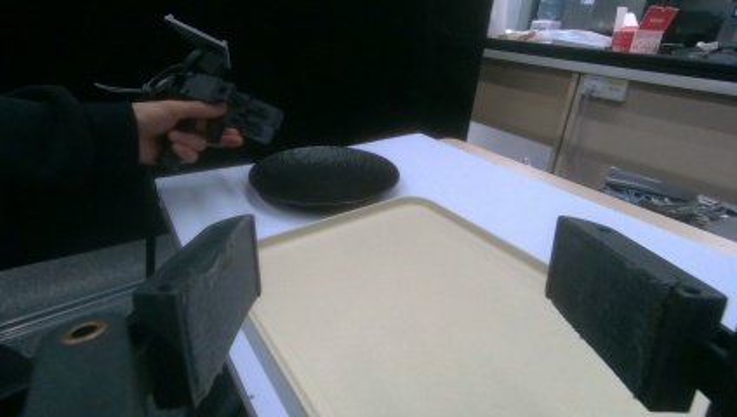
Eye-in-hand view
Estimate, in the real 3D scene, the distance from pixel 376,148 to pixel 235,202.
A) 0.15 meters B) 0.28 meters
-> B
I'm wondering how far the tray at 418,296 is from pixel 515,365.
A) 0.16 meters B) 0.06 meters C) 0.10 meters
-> C
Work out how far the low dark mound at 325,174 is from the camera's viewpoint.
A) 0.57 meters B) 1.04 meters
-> A
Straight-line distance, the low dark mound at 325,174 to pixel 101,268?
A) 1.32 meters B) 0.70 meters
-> A
